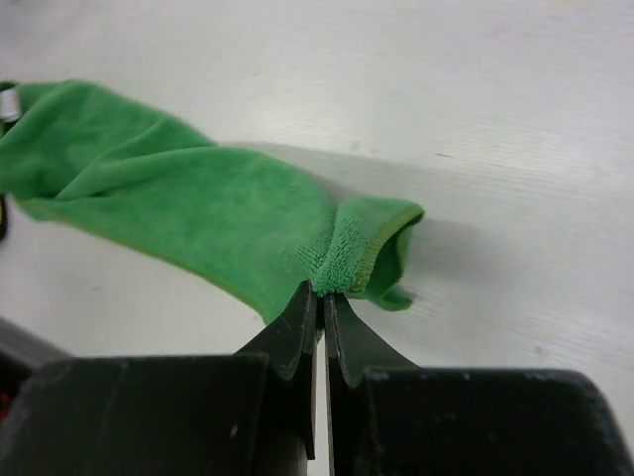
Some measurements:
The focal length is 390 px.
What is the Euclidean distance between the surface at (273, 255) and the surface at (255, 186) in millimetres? approximately 60 mm
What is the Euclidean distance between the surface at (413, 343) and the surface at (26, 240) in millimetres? approximately 424 mm
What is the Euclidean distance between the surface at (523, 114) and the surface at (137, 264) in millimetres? approximately 343 mm
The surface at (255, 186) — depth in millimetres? approximately 297 mm
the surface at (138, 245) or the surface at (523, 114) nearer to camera the surface at (523, 114)
